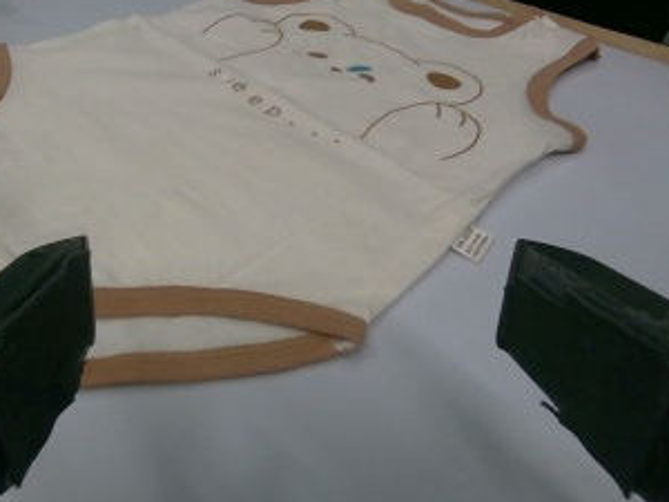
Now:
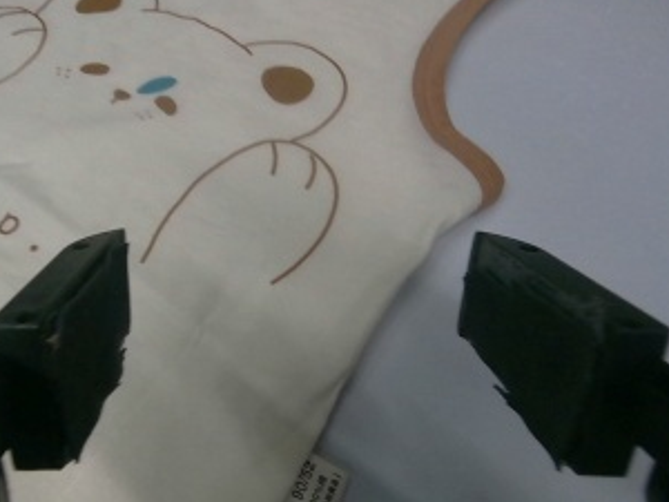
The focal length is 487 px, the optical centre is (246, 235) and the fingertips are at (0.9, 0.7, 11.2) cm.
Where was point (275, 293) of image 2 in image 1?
[442, 163]
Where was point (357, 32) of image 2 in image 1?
[488, 65]
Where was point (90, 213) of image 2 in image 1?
[325, 114]
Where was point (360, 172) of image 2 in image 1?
[493, 124]
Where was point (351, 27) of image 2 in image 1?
[483, 62]
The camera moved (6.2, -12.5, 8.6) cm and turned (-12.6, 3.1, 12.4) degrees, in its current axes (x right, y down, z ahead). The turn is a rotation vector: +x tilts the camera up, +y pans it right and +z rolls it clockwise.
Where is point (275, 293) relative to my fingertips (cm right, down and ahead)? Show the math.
Match in image 1: (442, 163)
Lens distortion: small
With the camera's turn undone = (442, 163) rotated by (12.6, -3.1, -12.4) degrees = (392, 11)
Parallax in y = 11 - 293 = -282 px
Pixels from centre = 11 - 235 = -224 px
Depth = (focal length · move down - pixels from centre · move ahead) / parallax = (487 · (-12.5) - (-224) · 8.6) / (-282) = (-6087.5 - (-1926.4)) / (-282) = -4161.1 / (-282) = 14.8 cm
Right of the camera = (x - centre x) · depth / focal length = (275 - 246) · 14.8 / 487 = 0.9 cm
Down from the camera = (y - centre y) · depth / focal length = (293 - 235) · 14.8 / 487 = 1.8 cm
From the fingertips = (right, down, depth) - fingertips = (0.9, 1.8, 14.8) - (0.9, 0.7, 11.2) = (0.0, 1.1, 3.6) cm
Would the fingertips close on that exact spot? no
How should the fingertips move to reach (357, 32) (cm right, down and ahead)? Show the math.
Match in image 1: (488, 65)
Lens distortion: small
With the camera's turn undone = (488, 65) rotated by (12.6, -3.1, -12.4) degrees = (425, -113)
Parallax in y = -113 - 32 = -145 px
Pixels from centre = -113 - 235 = -348 px
Depth = (focal length · move down - pixels from centre · move ahead) / parallax = (487 · (-12.5) - (-348) · 8.6) / (-145) = (-6087.5 - (-2992.8)) / (-145) = -3094.7 / (-145) = 21.3 cm
Right of the camera = (x - centre x) · depth / focal length = (357 - 246) · 21.3 / 487 = 4.9 cm
Down from the camera = (y - centre y) · depth / focal length = (32 - 235) · 21.3 / 487 = -8.9 cm
From the fingertips = (right, down, depth) - fingertips = (4.9, -8.9, 21.3) - (0.9, 0.7, 11.2) = (4.0, -9.6, 10.1) cm
Would the fingertips close on that exact spot? no
